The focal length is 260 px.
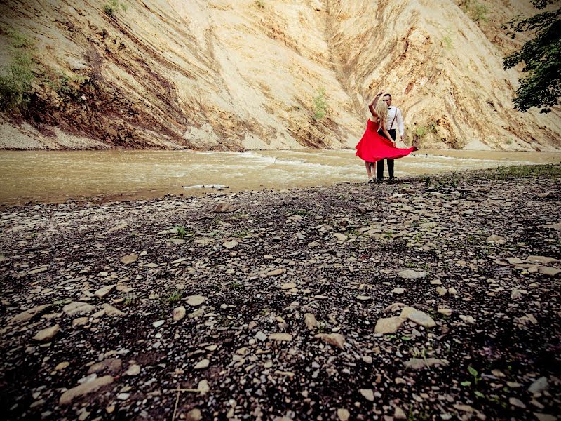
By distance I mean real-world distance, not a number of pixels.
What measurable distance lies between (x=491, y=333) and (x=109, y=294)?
3518mm

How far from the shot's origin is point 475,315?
7.12 ft

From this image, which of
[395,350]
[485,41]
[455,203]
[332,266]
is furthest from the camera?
[485,41]

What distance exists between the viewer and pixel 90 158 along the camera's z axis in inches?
732

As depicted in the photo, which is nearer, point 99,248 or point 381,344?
point 381,344

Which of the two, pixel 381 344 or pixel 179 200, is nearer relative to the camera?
pixel 381 344

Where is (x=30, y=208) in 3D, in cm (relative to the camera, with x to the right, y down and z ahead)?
(-667, -5, 707)

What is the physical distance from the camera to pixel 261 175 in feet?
45.6

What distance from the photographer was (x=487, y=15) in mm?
60530

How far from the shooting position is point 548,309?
2.10 meters

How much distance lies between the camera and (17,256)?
12.8ft

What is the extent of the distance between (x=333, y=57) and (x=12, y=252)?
2652 inches

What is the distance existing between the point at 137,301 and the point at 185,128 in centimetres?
3135

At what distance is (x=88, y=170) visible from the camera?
44.7ft

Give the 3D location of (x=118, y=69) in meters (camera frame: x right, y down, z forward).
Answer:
(-17.47, -15.21, 28.52)

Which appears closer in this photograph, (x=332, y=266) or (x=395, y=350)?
(x=395, y=350)

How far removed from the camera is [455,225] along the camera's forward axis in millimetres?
4331

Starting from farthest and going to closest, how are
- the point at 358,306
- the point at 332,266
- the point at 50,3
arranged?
the point at 50,3 → the point at 332,266 → the point at 358,306

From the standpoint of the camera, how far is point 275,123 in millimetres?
39697

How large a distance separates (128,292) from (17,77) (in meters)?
31.1

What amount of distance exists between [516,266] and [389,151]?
19.7 ft

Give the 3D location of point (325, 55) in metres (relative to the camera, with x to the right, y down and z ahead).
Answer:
(10.10, -34.60, 58.23)

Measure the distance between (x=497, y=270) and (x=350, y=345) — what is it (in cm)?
205
